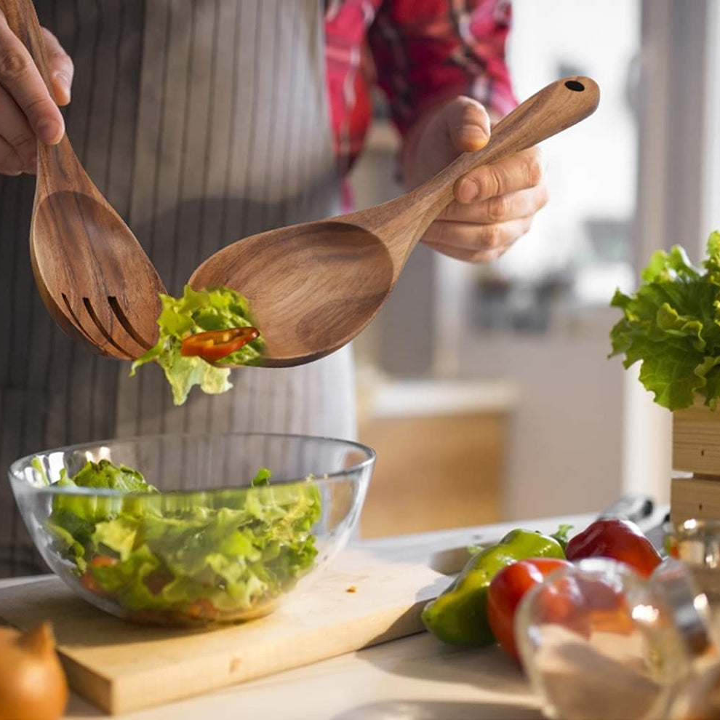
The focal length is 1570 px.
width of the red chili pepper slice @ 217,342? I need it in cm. 1.9
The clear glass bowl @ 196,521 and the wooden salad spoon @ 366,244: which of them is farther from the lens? wooden salad spoon
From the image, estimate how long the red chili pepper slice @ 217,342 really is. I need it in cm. 5.3
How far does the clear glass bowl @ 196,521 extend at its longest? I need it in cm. 19.1
